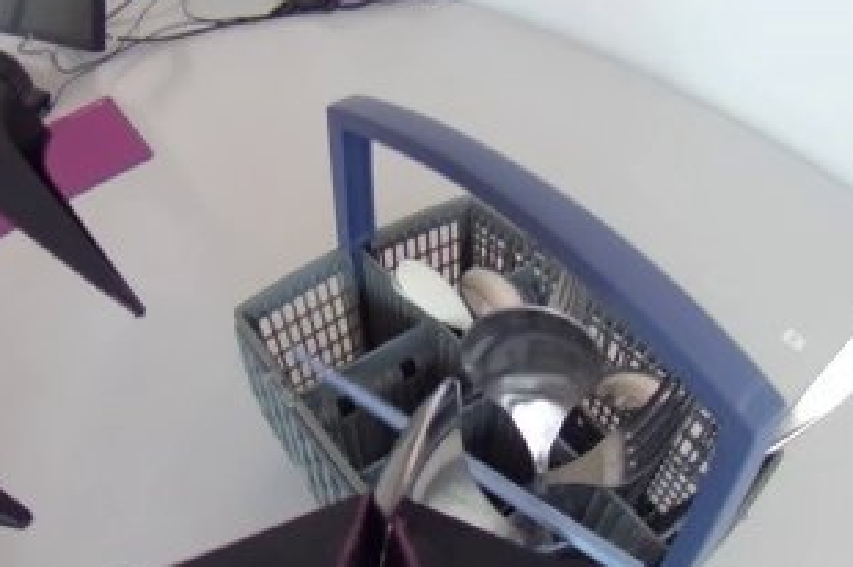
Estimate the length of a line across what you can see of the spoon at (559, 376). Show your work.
True size ~ 3.4 cm
Endpoints: (505, 408), (600, 353)
Size in pixels = sqrt((600 - 505)**2 + (408 - 353)**2) = 110 px
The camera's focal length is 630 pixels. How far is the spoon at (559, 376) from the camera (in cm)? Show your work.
Depth = focal length * true size / size in pixels = 630 * 3.4 / 110 = 19.5 cm
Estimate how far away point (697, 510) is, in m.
0.162
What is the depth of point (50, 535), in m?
0.351
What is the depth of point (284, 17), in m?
0.924
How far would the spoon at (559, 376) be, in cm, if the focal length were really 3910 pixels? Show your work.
Depth = focal length * true size / size in pixels = 3910 * 3.4 / 110 = 120.9 cm
